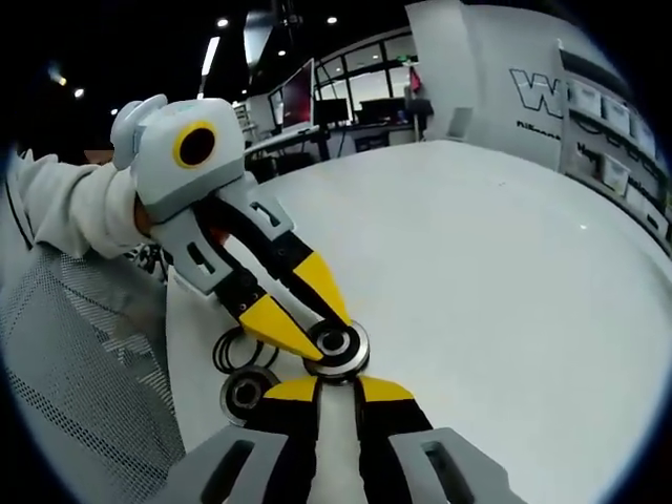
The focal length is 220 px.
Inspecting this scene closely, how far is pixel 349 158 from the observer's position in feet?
1.874

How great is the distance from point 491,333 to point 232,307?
0.556 feet

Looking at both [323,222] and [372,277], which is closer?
[372,277]

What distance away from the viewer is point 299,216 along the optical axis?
31.1cm

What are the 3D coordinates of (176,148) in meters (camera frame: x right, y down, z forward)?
(-0.084, -0.061, 0.081)

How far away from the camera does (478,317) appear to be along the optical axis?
0.141 metres

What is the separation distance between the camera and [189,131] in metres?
0.081

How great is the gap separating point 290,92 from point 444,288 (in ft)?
2.656

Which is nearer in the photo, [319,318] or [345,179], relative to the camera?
[319,318]

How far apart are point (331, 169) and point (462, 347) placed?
0.478 m

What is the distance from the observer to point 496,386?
3.86 inches

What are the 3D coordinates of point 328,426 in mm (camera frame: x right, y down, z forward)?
(-7, 92, 103)

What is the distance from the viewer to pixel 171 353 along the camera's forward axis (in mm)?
152

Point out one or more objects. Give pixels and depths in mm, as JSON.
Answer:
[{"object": "held wheel", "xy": [336, 344], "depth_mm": 126}]

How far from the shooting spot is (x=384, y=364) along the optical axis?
0.426 feet

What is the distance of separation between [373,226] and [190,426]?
271 millimetres

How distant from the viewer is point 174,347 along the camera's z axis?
0.158 metres
